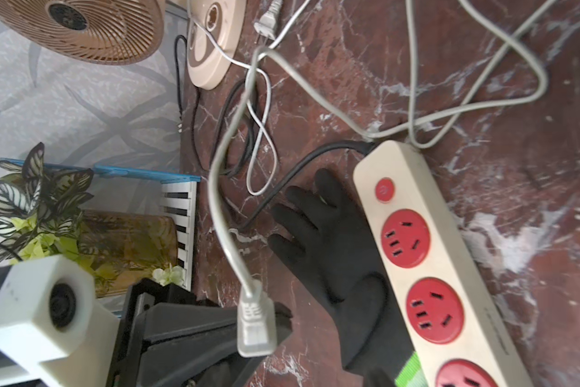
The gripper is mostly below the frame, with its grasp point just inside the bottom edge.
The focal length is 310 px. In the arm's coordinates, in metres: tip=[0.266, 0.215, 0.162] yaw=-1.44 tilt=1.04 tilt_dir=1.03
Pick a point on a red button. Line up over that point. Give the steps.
Red button: at (384, 190)
Spot straight below the gripper: (484, 317)
Error right in the image ~ -0.059 m
Error up in the image ~ 0.073 m
Image right, in the arm's axes = (cos(yaw), sin(yaw)) = (cos(-1.44), sin(-1.44)) = (0.130, -0.991)
Image up, in the arm's axes = (-sin(yaw), cos(yaw)) = (0.991, 0.130)
Move = error right * image right + error up * image up = -0.059 * (0.130, -0.991) + 0.073 * (0.991, 0.130) = (0.065, 0.068) m
New position = tip + move = (0.266, 0.215) + (0.065, 0.068) = (0.331, 0.283) m
Length of the move = sqrt(0.065**2 + 0.068**2) = 0.094 m
Lined up to begin with (within 0.02 m)? 0.094 >= 0.02, so no
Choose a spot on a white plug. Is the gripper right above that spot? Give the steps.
White plug: at (256, 316)
Spot straight below the gripper: (484, 317)
Error right in the image ~ -0.050 m
Error up in the image ~ 0.007 m
Image right, in the arm's axes = (cos(yaw), sin(yaw)) = (cos(-1.44), sin(-1.44)) = (0.130, -0.991)
Image up, in the arm's axes = (-sin(yaw), cos(yaw)) = (0.991, 0.130)
Move = error right * image right + error up * image up = -0.050 * (0.130, -0.991) + 0.007 * (0.991, 0.130) = (0.000, 0.050) m
New position = tip + move = (0.266, 0.215) + (0.000, 0.050) = (0.266, 0.265) m
Length of the move = sqrt(0.000**2 + 0.050**2) = 0.050 m
Lined up (within 0.02 m)? 0.050 >= 0.02, so no
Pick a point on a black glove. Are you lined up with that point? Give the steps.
Black glove: at (329, 255)
Spot straight below the gripper: (484, 317)
Error right in the image ~ -0.131 m
Error up in the image ~ 0.026 m
Image right, in the arm's axes = (cos(yaw), sin(yaw)) = (cos(-1.44), sin(-1.44)) = (0.130, -0.991)
Image up, in the arm's axes = (-sin(yaw), cos(yaw)) = (0.991, 0.130)
Move = error right * image right + error up * image up = -0.131 * (0.130, -0.991) + 0.026 * (0.991, 0.130) = (0.009, 0.133) m
New position = tip + move = (0.266, 0.215) + (0.009, 0.133) = (0.275, 0.348) m
Length of the move = sqrt(0.009**2 + 0.133**2) = 0.133 m
Lined up (within 0.02 m)? 0.133 >= 0.02, so no
